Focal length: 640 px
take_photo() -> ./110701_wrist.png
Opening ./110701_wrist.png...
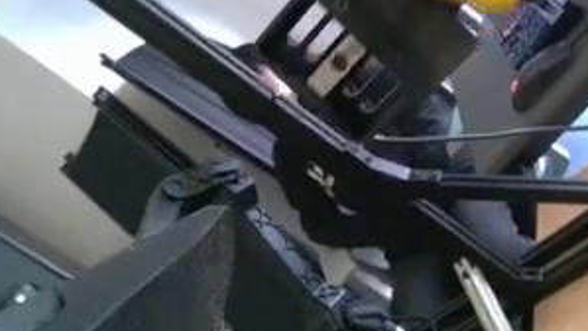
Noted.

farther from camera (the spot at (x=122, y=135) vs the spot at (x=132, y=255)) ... the spot at (x=122, y=135)
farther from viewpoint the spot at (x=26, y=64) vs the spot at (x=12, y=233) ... the spot at (x=12, y=233)
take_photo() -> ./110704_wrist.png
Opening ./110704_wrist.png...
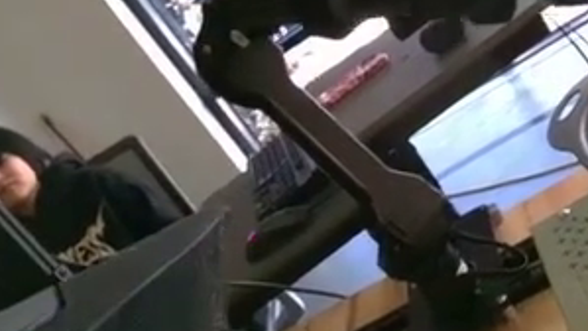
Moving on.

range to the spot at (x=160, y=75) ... 363 centimeters
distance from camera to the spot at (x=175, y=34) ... 375 centimeters
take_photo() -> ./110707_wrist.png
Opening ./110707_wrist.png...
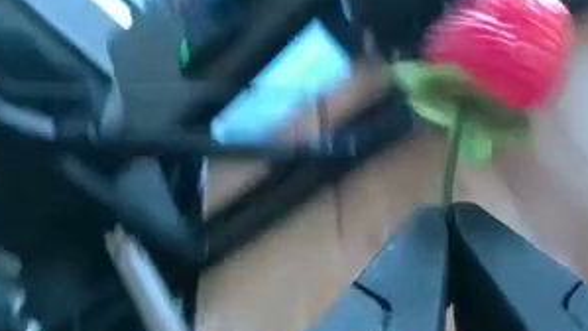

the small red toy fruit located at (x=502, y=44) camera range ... 10 centimeters
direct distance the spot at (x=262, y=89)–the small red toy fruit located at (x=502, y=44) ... 80 centimeters
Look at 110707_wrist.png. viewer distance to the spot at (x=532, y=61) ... 10 centimeters
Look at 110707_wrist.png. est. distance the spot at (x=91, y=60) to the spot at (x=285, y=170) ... 106 centimeters
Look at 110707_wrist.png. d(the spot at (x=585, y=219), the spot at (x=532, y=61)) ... 38 centimeters
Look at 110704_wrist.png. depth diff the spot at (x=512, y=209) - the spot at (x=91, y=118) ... -288 centimeters
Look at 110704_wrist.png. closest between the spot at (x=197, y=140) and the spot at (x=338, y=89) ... the spot at (x=338, y=89)
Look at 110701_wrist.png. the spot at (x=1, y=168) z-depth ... 333 centimeters
